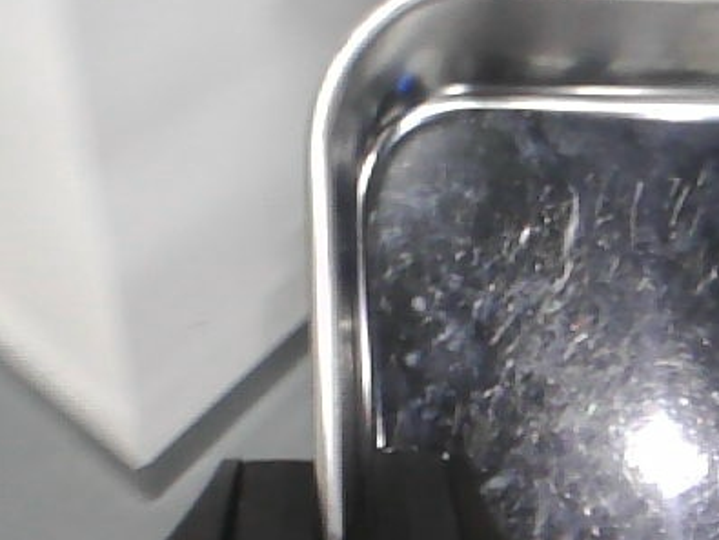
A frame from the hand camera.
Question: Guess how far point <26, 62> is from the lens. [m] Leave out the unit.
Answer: 0.696

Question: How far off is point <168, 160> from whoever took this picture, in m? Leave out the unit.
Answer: 0.791

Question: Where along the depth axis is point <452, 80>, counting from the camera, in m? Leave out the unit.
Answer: 0.161

